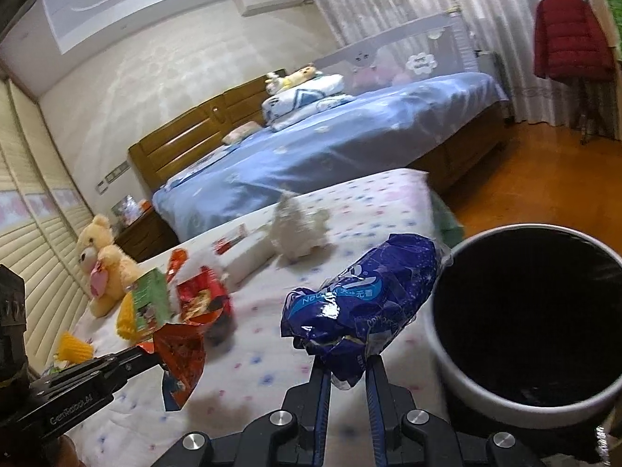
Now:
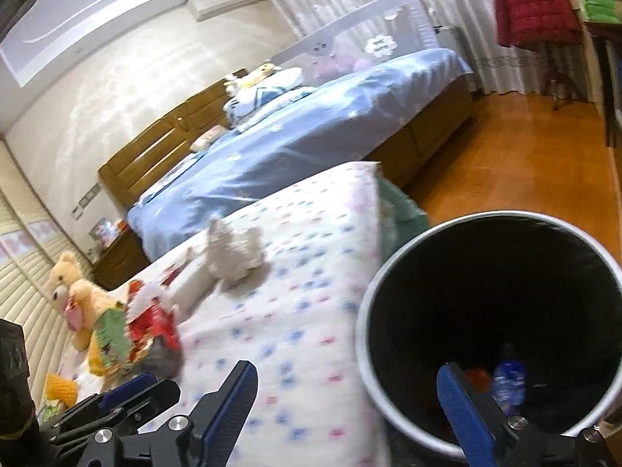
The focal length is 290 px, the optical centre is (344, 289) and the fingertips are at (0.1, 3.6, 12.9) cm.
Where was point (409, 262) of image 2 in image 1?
[463, 259]
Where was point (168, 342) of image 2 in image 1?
[223, 306]
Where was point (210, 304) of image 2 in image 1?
[268, 276]
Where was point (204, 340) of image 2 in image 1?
[263, 307]
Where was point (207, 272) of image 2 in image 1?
[267, 246]
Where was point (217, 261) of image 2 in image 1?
[280, 236]
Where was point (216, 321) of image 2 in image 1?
[277, 291]
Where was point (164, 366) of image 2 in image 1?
[212, 330]
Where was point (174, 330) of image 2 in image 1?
[227, 297]
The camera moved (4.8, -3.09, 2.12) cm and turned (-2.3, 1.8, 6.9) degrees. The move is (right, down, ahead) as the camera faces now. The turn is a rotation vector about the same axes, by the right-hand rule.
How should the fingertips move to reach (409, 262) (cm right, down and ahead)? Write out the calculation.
In image 1: (463, 259)
Lens distortion: too large to triangulate
Estimated depth ≈ 24.5 cm
Right of the camera = (x − centre x) × depth / focal length = (409 − 344) × 24.5 / 290 = 5.5 cm
Down from the camera = (y − centre y) × depth / focal length = (262 − 289) × 24.5 / 290 = -2.3 cm
From the fingertips = (right, down, depth) − fingertips = (5.5, -2.3, 24.5) − (0.1, 3.6, 12.9) = (5.4, -5.9, 11.6) cm
Between the fingers? no
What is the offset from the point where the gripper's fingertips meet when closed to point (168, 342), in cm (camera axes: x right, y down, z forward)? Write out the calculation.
In image 1: (223, 306)
Lens distortion: too large to triangulate
Estimated depth ≈ 24.4 cm
Right of the camera ≈ -17.4 cm
Down from the camera ≈ 5.2 cm
From the fingertips = (right, down, depth) − fingertips = (-17.4, 5.2, 24.4) − (0.1, 3.6, 12.9) = (-17.5, 1.6, 11.5) cm
Between the fingers? no
